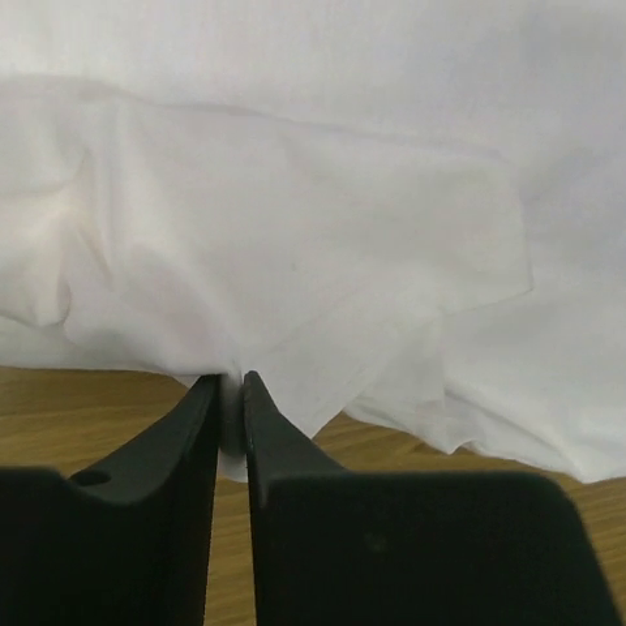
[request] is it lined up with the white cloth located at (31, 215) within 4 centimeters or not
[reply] No
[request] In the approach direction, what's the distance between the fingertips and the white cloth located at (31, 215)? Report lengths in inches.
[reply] 1.3 inches
